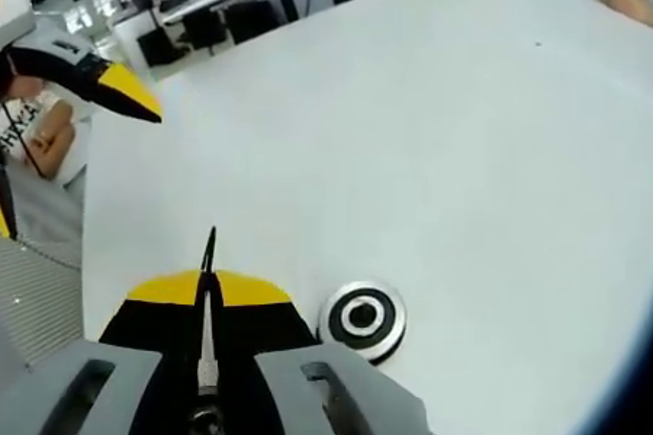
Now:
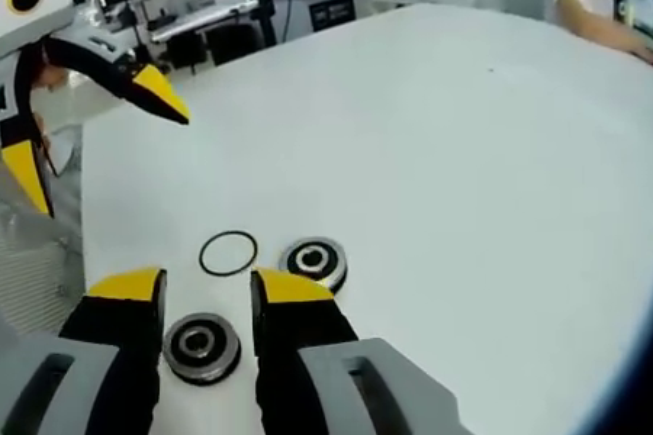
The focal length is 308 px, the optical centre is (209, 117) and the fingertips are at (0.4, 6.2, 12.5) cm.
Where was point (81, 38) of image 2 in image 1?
[45, 43]
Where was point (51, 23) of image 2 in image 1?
[11, 32]
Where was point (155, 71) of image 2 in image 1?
[125, 67]
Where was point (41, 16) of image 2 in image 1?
out of view
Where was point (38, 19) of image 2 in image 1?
out of view
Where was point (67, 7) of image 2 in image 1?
[25, 14]
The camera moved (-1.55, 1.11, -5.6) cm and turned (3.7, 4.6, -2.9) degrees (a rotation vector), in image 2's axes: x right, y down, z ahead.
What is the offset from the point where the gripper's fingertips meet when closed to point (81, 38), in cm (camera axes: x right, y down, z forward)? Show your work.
Match in image 1: (45, 43)
Lens distortion: too large to triangulate
Estimated depth: about 21.7 cm
Right of the camera: about -9.8 cm
Down from the camera: about -6.1 cm
From the fingertips = (right, down, depth) - fingertips = (-9.8, -6.1, 21.7) - (0.4, 6.2, 12.5) = (-10.2, -12.3, 9.2) cm
If I closed now, would that point be between the fingertips? no
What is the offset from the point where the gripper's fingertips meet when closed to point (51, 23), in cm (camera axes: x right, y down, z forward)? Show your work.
Match in image 1: (11, 32)
Lens distortion: too large to triangulate
Estimated depth: about 20.5 cm
Right of the camera: about -12.0 cm
Down from the camera: about -7.1 cm
From the fingertips = (right, down, depth) - fingertips = (-12.0, -7.1, 20.5) - (0.4, 6.2, 12.5) = (-12.4, -13.3, 8.0) cm
If I closed now, would that point be between the fingertips? no
